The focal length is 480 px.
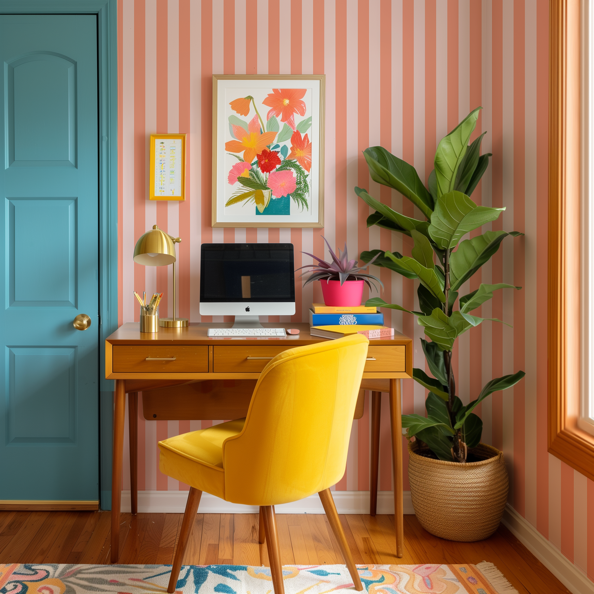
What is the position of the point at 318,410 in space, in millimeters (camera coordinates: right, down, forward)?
(61, 320, 1363)

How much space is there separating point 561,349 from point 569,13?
3.87ft

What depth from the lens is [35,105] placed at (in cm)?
221

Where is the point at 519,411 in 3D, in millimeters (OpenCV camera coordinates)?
(923, 473, 2006)

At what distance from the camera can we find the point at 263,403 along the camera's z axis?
1.31 m

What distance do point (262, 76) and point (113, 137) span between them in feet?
2.41

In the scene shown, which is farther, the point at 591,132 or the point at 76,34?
the point at 76,34

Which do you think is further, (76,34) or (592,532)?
(76,34)

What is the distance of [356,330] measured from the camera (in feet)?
6.15

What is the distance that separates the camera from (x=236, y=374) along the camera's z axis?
5.97ft

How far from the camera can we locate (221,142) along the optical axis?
7.30ft

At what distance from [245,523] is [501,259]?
1.62 meters

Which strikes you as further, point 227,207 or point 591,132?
point 227,207

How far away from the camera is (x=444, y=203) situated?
69.2 inches

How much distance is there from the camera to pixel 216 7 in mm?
2229

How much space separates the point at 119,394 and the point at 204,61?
1.53 metres

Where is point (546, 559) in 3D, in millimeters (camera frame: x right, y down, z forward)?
(926, 971, 1794)

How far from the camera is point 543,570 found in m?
1.77

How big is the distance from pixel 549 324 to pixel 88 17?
2.36m

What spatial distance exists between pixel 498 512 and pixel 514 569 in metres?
0.23

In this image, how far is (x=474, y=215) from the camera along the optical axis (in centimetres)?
174
